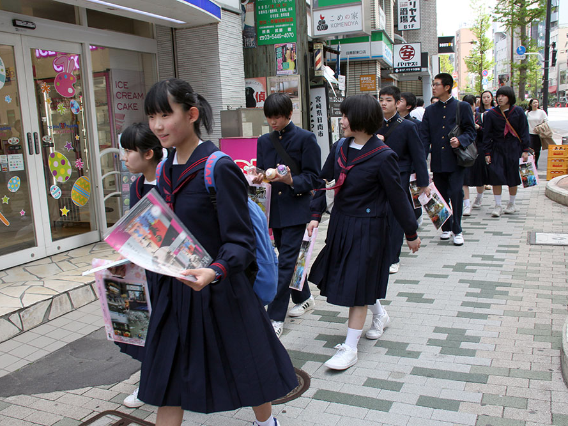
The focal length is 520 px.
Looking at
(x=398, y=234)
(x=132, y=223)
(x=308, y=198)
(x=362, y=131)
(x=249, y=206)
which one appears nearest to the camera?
(x=132, y=223)

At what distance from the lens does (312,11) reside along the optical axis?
1088 cm

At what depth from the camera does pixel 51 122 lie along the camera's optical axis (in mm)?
6275

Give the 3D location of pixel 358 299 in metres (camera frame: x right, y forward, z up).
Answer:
(0.51, 3.54, -0.59)

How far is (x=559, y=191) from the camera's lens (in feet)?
30.5

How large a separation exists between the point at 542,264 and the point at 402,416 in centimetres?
361

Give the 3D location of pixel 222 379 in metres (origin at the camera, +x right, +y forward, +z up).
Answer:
(-0.26, 2.17, -0.69)

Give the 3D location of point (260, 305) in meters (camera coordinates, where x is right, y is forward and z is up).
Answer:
(-0.11, 2.38, -0.42)

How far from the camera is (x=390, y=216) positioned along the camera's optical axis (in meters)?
4.74

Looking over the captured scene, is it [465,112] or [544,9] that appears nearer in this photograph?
[465,112]

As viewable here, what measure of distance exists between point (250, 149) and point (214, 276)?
4.86 metres

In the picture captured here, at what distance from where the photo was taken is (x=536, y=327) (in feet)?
13.3

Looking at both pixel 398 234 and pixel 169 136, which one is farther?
pixel 398 234

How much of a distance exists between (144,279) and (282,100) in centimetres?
212

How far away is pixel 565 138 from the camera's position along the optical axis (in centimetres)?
1313

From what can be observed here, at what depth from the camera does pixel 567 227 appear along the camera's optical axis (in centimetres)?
742

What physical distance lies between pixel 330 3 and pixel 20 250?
795 centimetres

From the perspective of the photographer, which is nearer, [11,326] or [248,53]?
[11,326]

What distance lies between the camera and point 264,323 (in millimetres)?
2312

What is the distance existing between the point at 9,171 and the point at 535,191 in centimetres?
961

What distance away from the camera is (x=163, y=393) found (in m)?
2.13

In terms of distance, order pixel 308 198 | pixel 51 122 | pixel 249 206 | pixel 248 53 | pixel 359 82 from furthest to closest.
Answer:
1. pixel 359 82
2. pixel 248 53
3. pixel 51 122
4. pixel 308 198
5. pixel 249 206

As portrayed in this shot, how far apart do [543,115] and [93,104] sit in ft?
31.9
